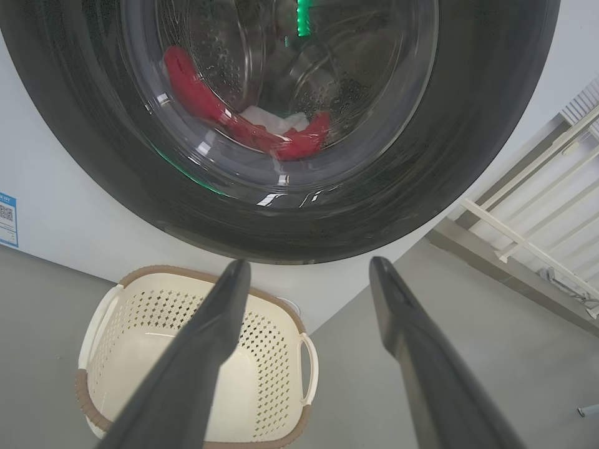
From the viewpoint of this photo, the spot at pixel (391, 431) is 614 millimeters away.
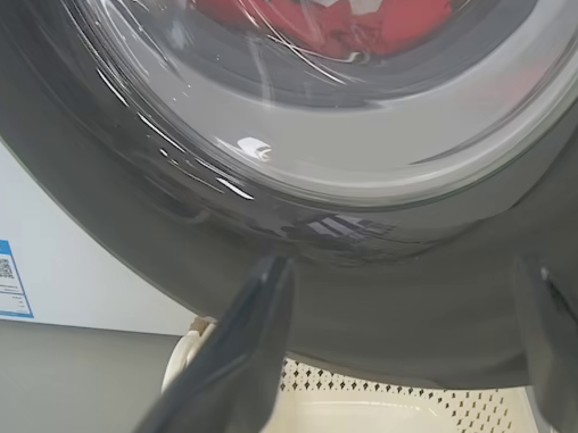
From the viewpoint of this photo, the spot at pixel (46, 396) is 567 millimeters away.
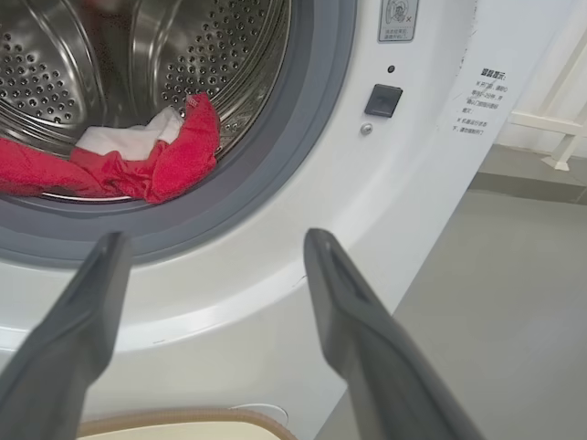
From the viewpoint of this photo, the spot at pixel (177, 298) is 381 millimeters away.
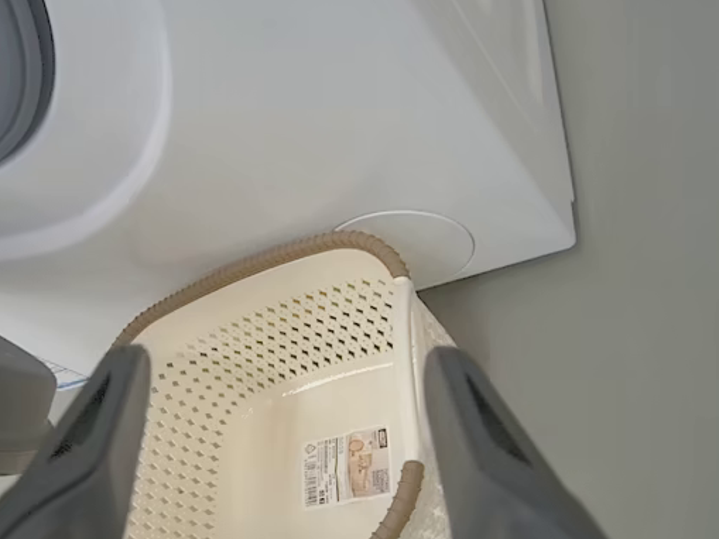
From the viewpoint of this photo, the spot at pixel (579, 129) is 571 millimeters away.
